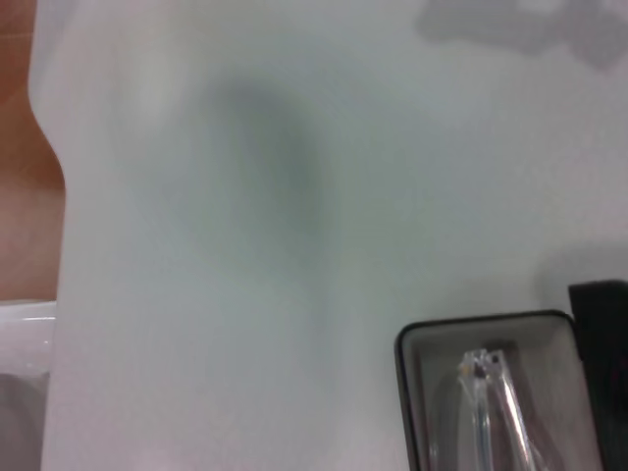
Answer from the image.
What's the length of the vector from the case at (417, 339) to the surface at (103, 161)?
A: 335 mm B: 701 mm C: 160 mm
C: 160 mm
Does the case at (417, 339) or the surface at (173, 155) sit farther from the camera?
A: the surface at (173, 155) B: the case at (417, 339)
A: the surface at (173, 155)
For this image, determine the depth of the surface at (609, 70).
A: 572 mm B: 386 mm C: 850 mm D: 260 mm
D: 260 mm
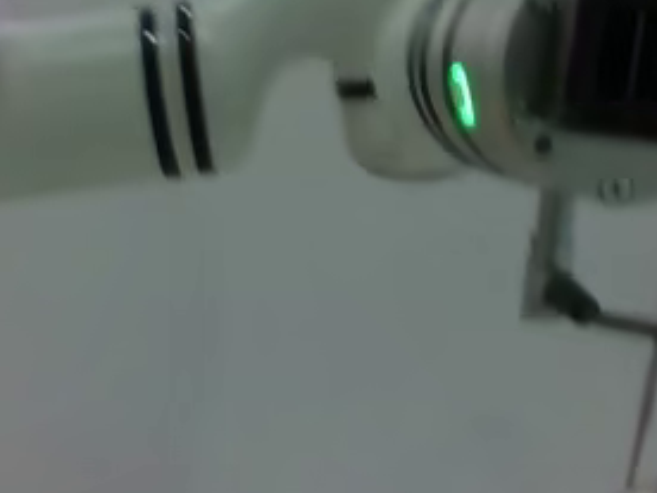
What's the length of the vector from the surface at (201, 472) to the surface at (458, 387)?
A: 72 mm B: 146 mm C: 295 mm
B: 146 mm
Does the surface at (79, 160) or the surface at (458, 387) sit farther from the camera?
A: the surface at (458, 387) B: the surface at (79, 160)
A: the surface at (458, 387)
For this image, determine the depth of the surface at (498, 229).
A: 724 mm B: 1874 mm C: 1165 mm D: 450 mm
A: 724 mm
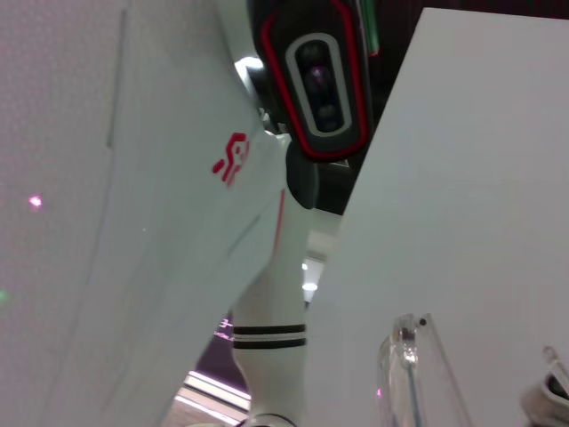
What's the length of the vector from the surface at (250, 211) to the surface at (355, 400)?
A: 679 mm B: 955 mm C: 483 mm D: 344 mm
C: 483 mm
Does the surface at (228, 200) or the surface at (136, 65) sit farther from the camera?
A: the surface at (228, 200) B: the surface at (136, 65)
A: the surface at (228, 200)
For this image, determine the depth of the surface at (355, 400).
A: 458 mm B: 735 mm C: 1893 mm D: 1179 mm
B: 735 mm
